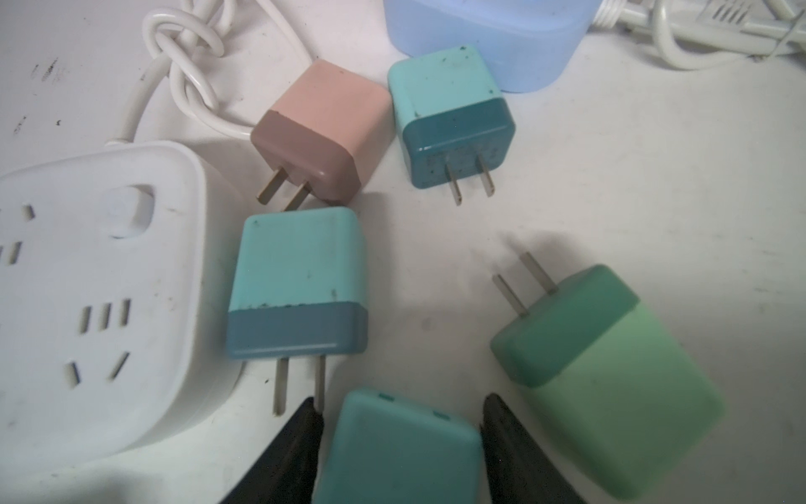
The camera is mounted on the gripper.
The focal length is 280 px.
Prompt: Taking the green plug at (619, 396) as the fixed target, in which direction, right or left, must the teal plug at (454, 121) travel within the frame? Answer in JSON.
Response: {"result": "right"}

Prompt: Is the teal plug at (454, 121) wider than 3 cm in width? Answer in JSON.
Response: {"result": true}

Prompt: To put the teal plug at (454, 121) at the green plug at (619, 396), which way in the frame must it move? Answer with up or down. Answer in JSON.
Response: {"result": "down"}

